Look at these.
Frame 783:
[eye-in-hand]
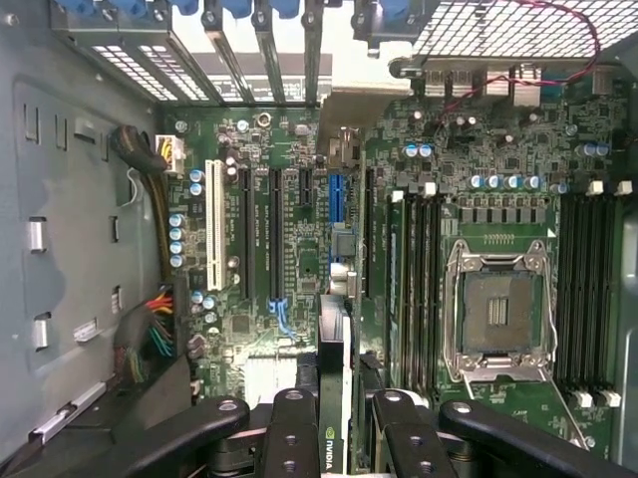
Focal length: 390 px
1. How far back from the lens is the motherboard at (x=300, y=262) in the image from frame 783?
27.4 cm.
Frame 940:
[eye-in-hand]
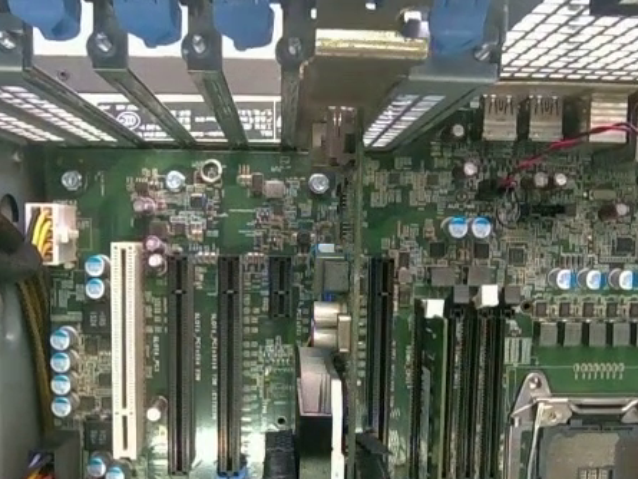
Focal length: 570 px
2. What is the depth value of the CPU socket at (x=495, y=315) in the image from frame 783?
27.8 cm.
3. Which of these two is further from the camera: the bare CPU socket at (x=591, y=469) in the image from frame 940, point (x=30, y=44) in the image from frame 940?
The bare CPU socket at (x=591, y=469) in the image from frame 940.
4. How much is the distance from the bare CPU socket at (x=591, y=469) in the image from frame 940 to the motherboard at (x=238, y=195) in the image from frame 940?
19.0 cm.
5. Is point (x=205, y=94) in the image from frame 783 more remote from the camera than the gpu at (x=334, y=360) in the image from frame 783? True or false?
True.
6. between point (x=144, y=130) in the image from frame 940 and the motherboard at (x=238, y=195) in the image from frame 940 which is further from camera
The motherboard at (x=238, y=195) in the image from frame 940.
